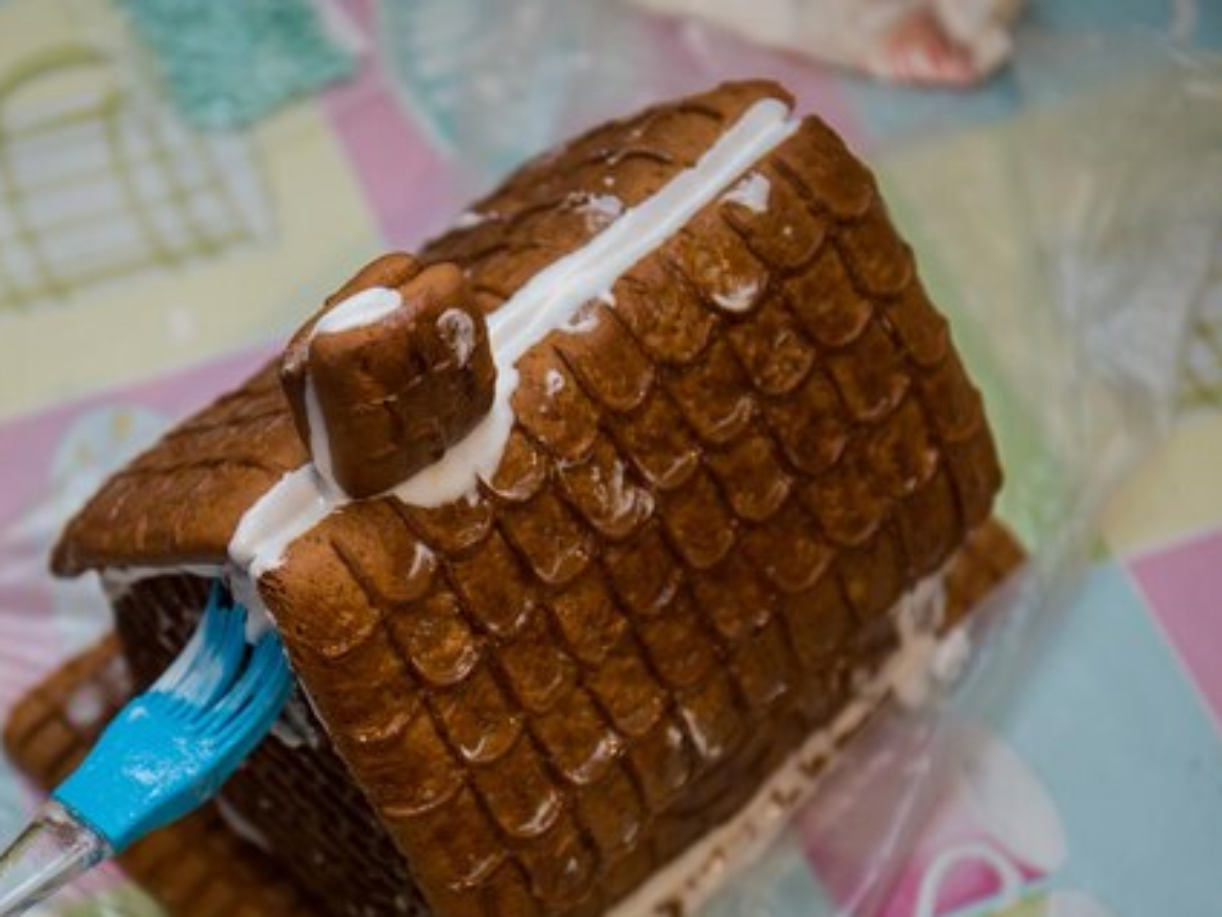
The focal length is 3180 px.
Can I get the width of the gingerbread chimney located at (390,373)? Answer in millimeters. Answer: Best guess: 33 millimeters.
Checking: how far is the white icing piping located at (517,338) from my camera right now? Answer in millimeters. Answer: Its depth is about 562 millimeters.
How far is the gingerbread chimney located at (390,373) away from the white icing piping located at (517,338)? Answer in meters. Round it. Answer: roughly 0.05 meters
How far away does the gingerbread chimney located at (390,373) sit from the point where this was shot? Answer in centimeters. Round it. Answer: The depth is 52 centimeters.
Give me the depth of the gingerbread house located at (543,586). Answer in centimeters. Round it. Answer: Somewhere near 56 centimeters.
